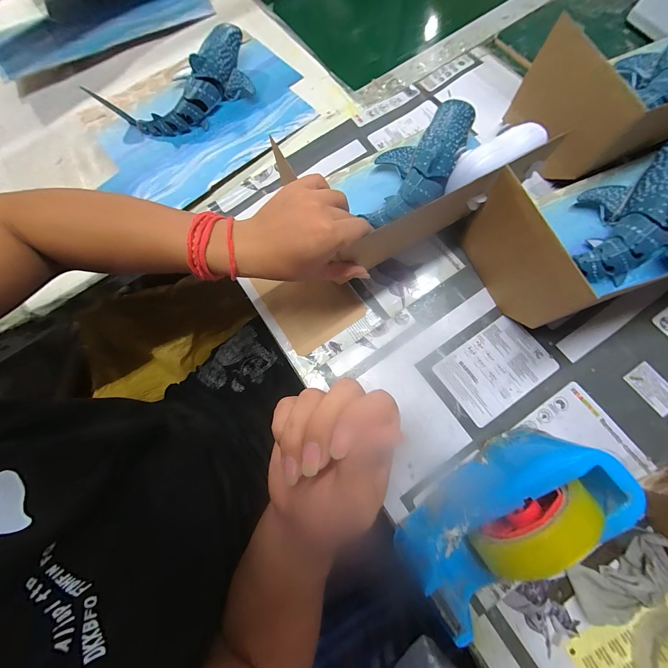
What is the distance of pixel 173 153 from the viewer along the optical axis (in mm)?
464

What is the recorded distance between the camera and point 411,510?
1.037 ft

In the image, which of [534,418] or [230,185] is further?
[230,185]

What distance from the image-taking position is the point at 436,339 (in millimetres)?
368

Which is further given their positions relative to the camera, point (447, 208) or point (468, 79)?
point (468, 79)

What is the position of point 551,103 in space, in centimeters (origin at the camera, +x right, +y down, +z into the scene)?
(27.6, -29.3, 36.1)

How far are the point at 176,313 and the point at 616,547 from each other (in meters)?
0.967

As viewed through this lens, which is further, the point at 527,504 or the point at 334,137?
the point at 334,137

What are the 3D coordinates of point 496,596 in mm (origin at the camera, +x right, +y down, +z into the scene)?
(168, 273, 294)

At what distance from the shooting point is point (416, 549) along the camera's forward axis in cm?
26.5

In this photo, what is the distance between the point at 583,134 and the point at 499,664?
0.593m

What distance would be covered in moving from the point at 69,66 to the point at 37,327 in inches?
21.62

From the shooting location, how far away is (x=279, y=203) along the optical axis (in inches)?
10.12

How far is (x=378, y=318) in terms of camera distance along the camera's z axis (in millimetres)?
383

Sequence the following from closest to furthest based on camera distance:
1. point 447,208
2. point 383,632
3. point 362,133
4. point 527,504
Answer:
point 527,504
point 447,208
point 362,133
point 383,632

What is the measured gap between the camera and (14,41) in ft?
1.933

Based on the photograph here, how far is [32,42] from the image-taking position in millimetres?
581

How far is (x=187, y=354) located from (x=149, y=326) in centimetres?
14.7

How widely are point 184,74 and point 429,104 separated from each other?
0.426 meters

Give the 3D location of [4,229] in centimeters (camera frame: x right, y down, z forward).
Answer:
(-27.6, -8.8, 23.7)

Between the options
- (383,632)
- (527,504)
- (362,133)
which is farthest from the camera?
(383,632)

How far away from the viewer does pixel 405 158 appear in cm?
37.9

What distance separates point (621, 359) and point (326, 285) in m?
0.379
